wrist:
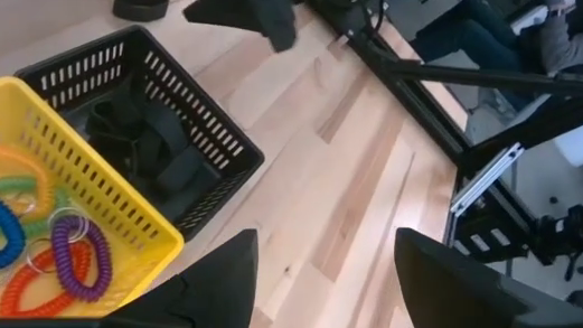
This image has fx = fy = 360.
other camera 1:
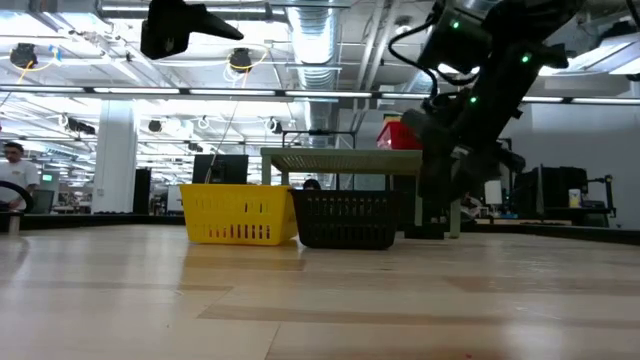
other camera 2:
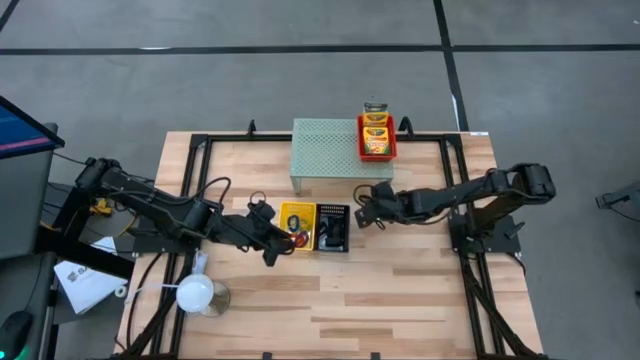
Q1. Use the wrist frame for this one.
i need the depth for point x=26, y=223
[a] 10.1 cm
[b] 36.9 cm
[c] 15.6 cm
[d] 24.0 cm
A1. [d] 24.0 cm

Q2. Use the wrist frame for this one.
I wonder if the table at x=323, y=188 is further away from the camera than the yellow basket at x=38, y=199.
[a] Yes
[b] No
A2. [a] Yes

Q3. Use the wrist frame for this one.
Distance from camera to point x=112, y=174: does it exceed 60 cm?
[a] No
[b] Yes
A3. [a] No

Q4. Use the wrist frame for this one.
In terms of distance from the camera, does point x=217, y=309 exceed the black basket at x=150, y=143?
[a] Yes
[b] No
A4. [b] No

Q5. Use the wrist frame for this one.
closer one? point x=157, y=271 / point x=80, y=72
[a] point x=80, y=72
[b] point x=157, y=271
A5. [b] point x=157, y=271

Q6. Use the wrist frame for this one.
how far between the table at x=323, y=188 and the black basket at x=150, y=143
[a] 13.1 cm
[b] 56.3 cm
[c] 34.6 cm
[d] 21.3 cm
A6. [d] 21.3 cm

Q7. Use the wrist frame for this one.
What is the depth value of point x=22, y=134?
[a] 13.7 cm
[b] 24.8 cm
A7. [b] 24.8 cm

